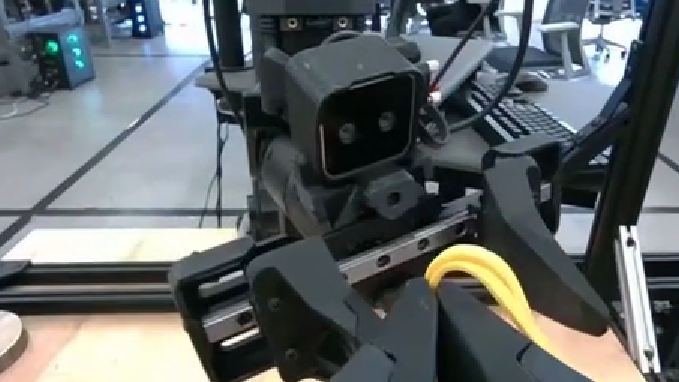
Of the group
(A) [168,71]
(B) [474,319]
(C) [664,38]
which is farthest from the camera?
(A) [168,71]

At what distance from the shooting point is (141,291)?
22.86 inches

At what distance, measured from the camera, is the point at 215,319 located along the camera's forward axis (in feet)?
0.598

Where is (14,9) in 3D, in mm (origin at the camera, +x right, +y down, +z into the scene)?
(-2630, -1468, 4246)

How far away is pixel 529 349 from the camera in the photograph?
6.9 centimetres

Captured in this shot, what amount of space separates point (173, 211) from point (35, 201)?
2.487 ft

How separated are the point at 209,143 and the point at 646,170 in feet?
10.353

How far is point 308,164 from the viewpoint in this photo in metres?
0.213

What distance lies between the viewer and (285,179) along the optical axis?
0.259m

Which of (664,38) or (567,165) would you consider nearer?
(664,38)

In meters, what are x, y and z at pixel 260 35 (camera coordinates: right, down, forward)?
(-0.040, -0.079, 0.257)

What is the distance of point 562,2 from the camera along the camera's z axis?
3.202m

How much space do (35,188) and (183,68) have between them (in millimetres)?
2665

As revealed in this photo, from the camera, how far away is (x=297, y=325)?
0.181 metres

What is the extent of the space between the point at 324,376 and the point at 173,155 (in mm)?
3200

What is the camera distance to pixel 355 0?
0.254 metres

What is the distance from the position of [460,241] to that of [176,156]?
3147 millimetres

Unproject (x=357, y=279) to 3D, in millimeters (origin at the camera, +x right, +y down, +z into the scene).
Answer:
(8, 38, 206)

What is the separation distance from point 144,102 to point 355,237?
4.373 metres

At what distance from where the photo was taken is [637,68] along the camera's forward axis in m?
0.428

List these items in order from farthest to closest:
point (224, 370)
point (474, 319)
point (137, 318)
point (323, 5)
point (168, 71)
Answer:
point (168, 71)
point (137, 318)
point (323, 5)
point (224, 370)
point (474, 319)

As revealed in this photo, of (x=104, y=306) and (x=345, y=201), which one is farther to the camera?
(x=104, y=306)

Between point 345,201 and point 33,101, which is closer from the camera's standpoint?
point 345,201
